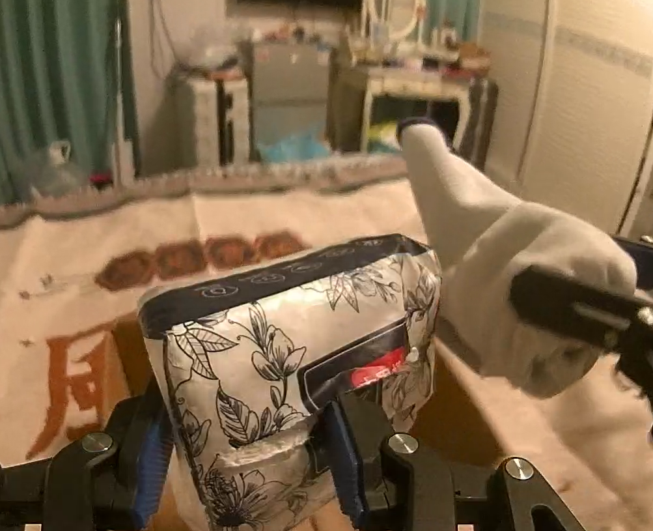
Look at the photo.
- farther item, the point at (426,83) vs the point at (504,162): The point at (504,162).
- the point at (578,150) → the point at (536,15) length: 0.85 metres.
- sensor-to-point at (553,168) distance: 2.11 metres.
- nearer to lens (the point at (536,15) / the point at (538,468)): The point at (538,468).
